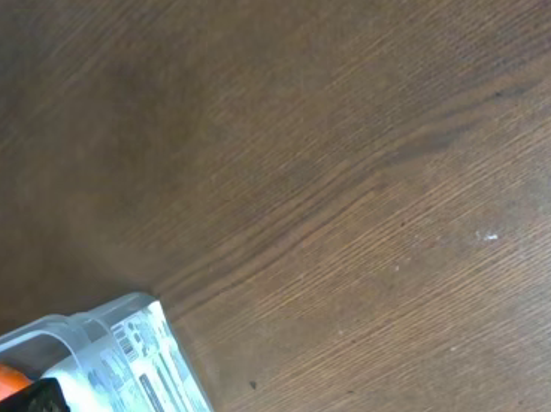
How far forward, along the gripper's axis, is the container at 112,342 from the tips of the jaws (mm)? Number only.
148

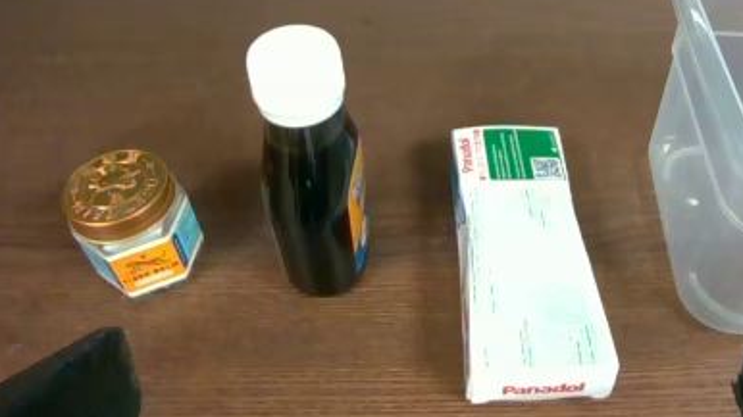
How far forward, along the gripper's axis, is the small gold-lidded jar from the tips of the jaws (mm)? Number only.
123

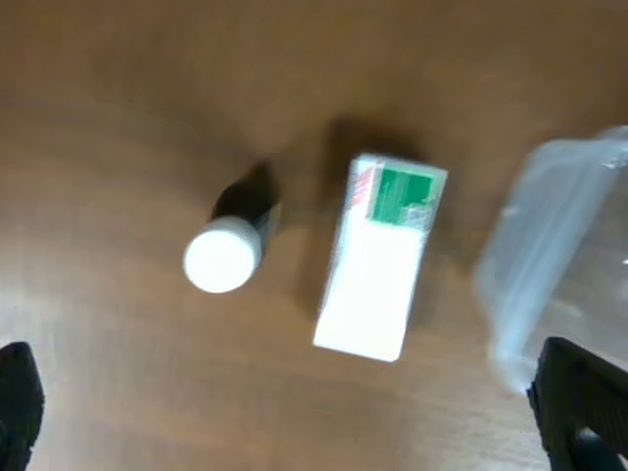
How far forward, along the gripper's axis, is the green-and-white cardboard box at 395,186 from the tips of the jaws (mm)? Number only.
195

